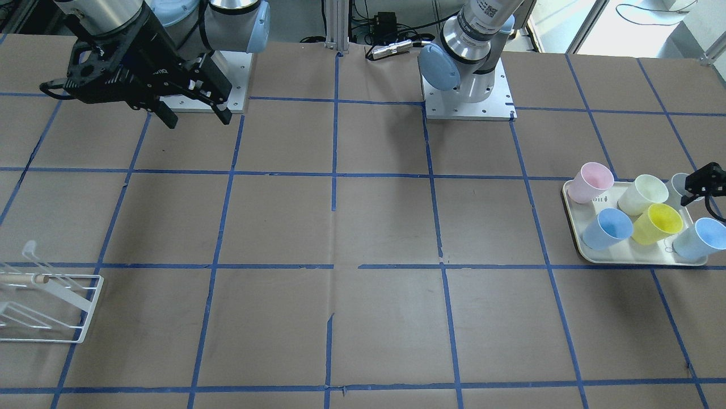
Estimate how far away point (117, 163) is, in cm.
95.4
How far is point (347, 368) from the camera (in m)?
0.750
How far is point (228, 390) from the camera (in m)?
0.723
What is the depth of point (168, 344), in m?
0.758
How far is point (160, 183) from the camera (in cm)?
94.0
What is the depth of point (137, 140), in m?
0.993
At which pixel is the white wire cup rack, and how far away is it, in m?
(39, 303), 0.781 m
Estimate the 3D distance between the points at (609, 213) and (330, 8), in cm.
87.1
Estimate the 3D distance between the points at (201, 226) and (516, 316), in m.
0.710
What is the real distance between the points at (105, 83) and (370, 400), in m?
0.639
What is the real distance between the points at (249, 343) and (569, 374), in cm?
62.4
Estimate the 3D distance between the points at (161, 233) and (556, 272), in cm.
87.3
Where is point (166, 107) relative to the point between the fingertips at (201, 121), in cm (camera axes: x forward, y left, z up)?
-0.9, 4.6, 1.8
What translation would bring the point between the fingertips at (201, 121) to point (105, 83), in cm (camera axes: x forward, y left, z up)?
-17.6, 2.5, 0.0
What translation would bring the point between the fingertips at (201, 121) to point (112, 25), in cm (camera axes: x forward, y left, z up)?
-16.6, 2.5, 6.3
